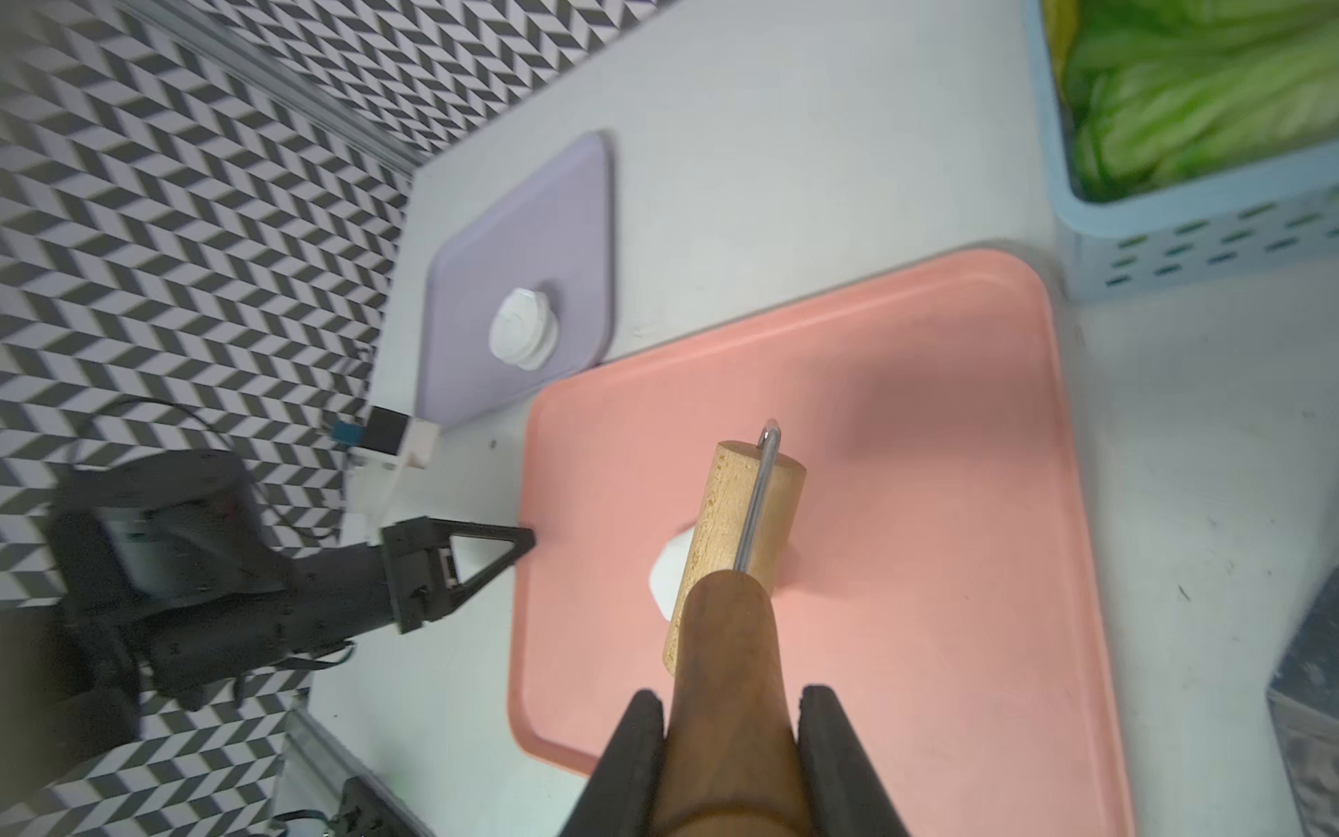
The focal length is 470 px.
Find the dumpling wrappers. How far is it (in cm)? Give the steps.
Pixel: (521, 330)
Edges: (513, 365), (538, 291)
Size in the image = sqrt((538 - 513)^2 + (365 - 291)^2) = 78 px
Physical size ≈ 6.7 cm
Depth = focal length * physical size / size in the image = 470 * 6.7 / 78 = 40.4 cm
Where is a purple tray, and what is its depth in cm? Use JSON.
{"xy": [535, 204], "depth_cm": 49.3}
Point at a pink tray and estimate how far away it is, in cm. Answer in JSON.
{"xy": [941, 579], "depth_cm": 22.2}
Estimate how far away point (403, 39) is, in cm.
53.0
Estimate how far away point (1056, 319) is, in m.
0.217
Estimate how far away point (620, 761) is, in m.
0.065
